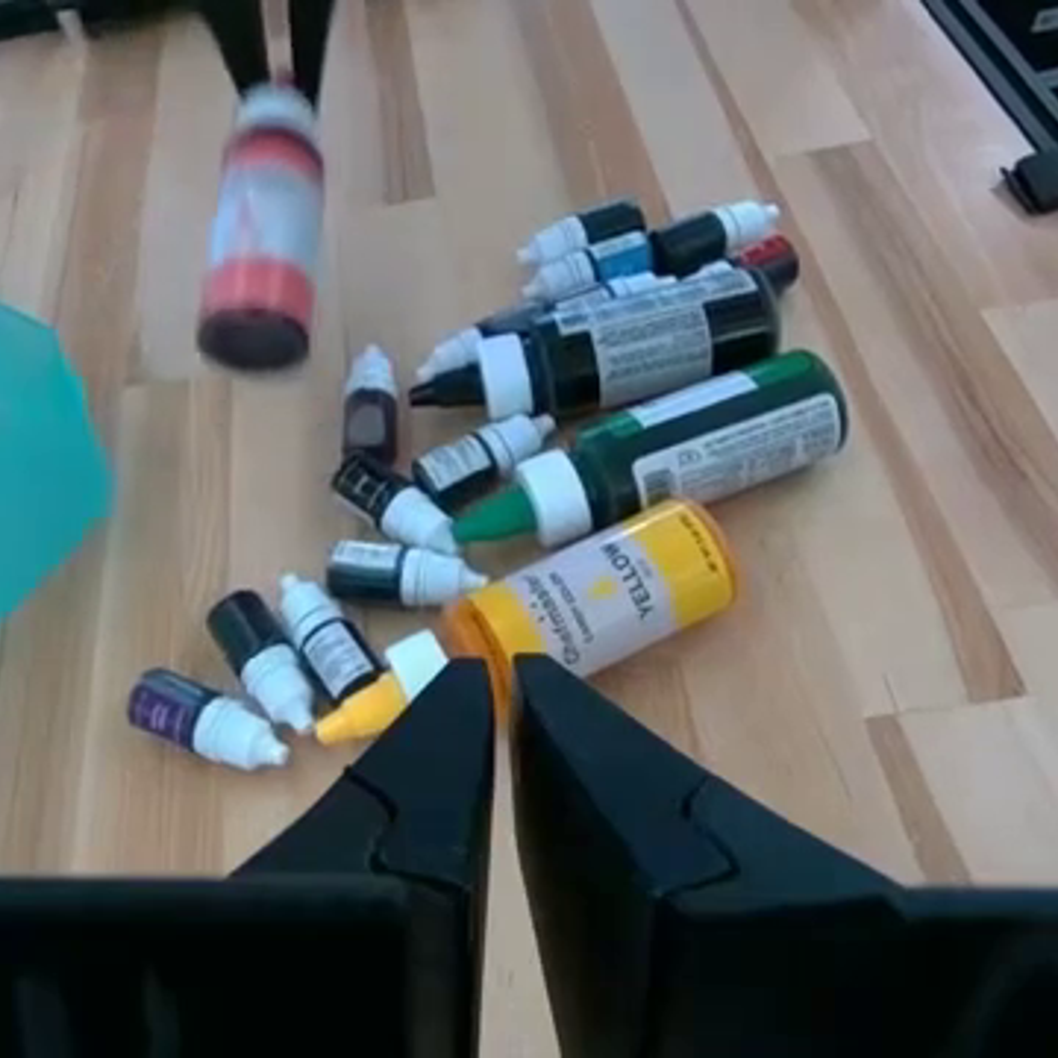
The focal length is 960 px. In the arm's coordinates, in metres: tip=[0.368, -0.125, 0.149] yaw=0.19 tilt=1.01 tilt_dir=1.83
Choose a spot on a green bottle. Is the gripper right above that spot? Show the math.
Green bottle: at (736, 430)
Where the gripper would land: (538, 1001)
Gap right in the picture ~ 0.069 m
Gap up in the picture ~ 0.141 m
Picture right, in the arm's axes = (cos(yaw), sin(yaw)) = (cos(0.19), sin(0.19)) = (0.982, 0.189)
Picture up, in the arm's axes = (-sin(yaw), cos(yaw)) = (-0.189, 0.982)
Move = gap right * picture right + gap up * picture up = 0.069 * (0.982, 0.189) + 0.141 * (-0.189, 0.982) = (0.041, 0.152) m
Goal = tip + move = (0.368, -0.125) + (0.041, 0.152) = (0.409, 0.027) m
Length of the move = sqrt(0.041**2 + 0.152**2) = 0.157 m
Lined up (within 0.02 m)? 0.157 >= 0.02, so no
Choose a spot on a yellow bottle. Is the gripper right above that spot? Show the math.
Yellow bottle: at (624, 589)
Where the gripper would land: (538, 1001)
Gap right in the picture ~ 0.031 m
Gap up in the picture ~ 0.091 m
Picture right, in the arm's axes = (cos(yaw), sin(yaw)) = (cos(0.19), sin(0.19)) = (0.982, 0.189)
Picture up, in the arm's axes = (-sin(yaw), cos(yaw)) = (-0.189, 0.982)
Move = gap right * picture right + gap up * picture up = 0.031 * (0.982, 0.189) + 0.091 * (-0.189, 0.982) = (0.013, 0.095) m
Goal = tip + move = (0.368, -0.125) + (0.013, 0.095) = (0.381, -0.030) m
Length of the move = sqrt(0.013**2 + 0.095**2) = 0.096 m
Lined up (within 0.02 m)? 0.096 >= 0.02, so no
